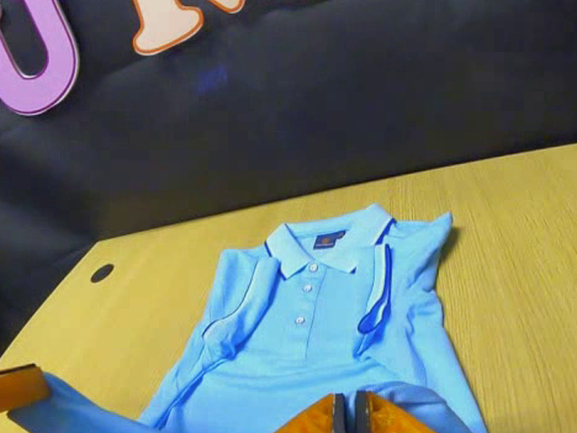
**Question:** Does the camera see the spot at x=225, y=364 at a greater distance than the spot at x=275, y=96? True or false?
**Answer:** False

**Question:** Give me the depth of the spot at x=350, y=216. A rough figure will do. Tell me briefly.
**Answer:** The estimated depth of the spot at x=350, y=216 from the camera is 51 cm.

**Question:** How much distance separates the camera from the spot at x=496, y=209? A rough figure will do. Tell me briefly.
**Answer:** The estimated depth of the spot at x=496, y=209 from the camera is 43 cm.

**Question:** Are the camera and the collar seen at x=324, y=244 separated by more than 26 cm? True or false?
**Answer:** True

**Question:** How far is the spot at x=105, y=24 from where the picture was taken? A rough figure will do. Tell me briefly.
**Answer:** In this image, the depth of the spot at x=105, y=24 is roughly 49 cm.

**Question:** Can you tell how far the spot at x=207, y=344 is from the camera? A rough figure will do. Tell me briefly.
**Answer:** The depth of the spot at x=207, y=344 is 38 cm.

